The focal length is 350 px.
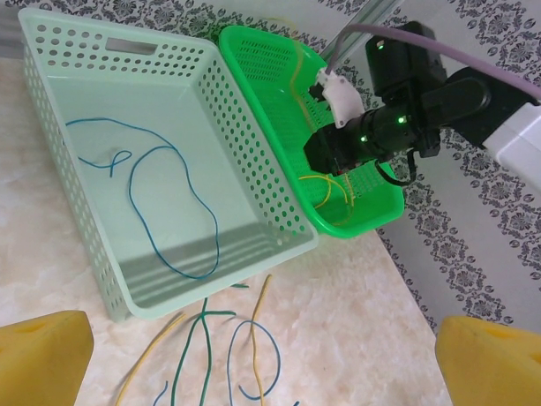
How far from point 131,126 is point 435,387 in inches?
24.43

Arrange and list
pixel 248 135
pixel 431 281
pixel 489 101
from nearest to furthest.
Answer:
pixel 489 101 → pixel 248 135 → pixel 431 281

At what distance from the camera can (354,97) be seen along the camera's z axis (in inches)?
18.02

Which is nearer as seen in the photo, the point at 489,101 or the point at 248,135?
the point at 489,101

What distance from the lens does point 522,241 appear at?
0.592m

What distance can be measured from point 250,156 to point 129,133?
164 millimetres

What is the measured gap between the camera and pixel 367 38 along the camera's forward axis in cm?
71.8

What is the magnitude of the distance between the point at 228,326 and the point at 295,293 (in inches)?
4.77

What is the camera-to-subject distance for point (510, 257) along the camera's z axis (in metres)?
0.606

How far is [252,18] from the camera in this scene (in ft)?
1.918

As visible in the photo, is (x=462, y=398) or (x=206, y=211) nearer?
(x=462, y=398)

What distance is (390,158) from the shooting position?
0.417 m

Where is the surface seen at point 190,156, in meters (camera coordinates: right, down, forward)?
(-0.113, -0.065, 0.487)

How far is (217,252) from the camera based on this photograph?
0.439 meters

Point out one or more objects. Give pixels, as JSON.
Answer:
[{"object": "blue cable", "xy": [216, 241]}]

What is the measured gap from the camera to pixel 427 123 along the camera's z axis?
347 millimetres

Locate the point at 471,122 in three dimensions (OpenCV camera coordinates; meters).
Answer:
(0.183, -0.073, 0.317)

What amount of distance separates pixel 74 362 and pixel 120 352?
0.274 meters
